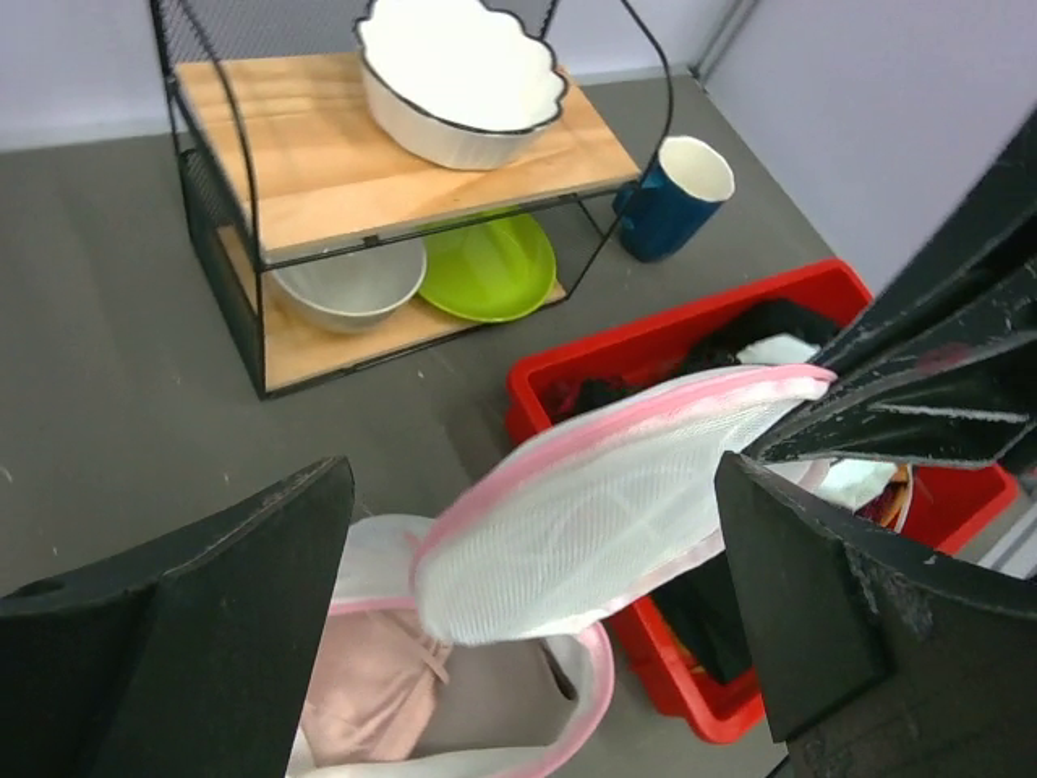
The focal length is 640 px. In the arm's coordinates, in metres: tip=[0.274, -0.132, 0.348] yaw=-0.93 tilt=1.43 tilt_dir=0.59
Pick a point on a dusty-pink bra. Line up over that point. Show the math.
Dusty-pink bra: at (365, 683)
Spot straight below the gripper: (492, 518)
Error right in the image ≈ -0.005 m
Error up in the image ≈ -0.011 m
Image right, in the arm's axes = (cos(yaw), sin(yaw)) = (cos(-0.93), sin(-0.93)) = (0.598, -0.802)
Image up, in the arm's axes = (-sin(yaw), cos(yaw)) = (0.802, 0.598)
Move = error right × image right + error up × image up = -0.005 × (0.598, -0.802) + (-0.011) × (0.802, 0.598) = (-0.012, -0.003) m
New position = tip + move = (0.274, -0.132) + (-0.012, -0.003) = (0.262, -0.135) m
Distance to move = √((-0.012)² + (-0.003)²) = 0.012 m
Lined up already (within 0.02 m)? 0.012 < 0.02, so yes
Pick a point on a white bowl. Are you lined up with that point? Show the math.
White bowl: at (462, 83)
Spot straight below the gripper: (492, 518)
Error right in the image ≈ -0.011 m
Error up in the image ≈ 0.319 m
Image right, in the arm's axes = (cos(yaw), sin(yaw)) = (cos(-0.93), sin(-0.93)) = (0.598, -0.802)
Image up, in the arm's axes = (-sin(yaw), cos(yaw)) = (0.802, 0.598)
Move = error right × image right + error up × image up = -0.011 × (0.598, -0.802) + 0.319 × (0.802, 0.598) = (0.249, 0.200) m
New position = tip + move = (0.274, -0.132) + (0.249, 0.200) = (0.523, 0.068) m
Distance to move = √(0.249² + 0.200²) = 0.319 m
Lined up (within 0.02 m)? 0.319 ≥ 0.02, so no
